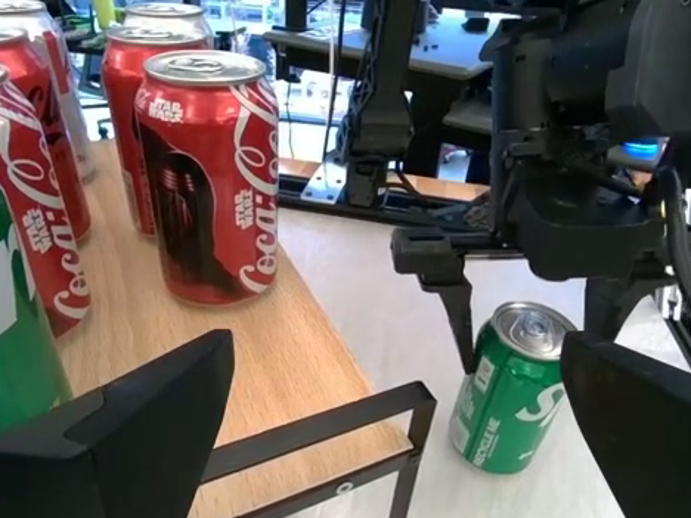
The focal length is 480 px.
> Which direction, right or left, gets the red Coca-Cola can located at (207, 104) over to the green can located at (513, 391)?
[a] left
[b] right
b
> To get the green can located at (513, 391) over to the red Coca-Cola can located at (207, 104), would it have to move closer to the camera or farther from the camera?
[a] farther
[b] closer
b
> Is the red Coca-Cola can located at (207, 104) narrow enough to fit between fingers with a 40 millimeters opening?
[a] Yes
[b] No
b
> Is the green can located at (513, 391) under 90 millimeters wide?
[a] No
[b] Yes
b
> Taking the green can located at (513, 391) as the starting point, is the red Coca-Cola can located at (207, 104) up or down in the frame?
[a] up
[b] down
a
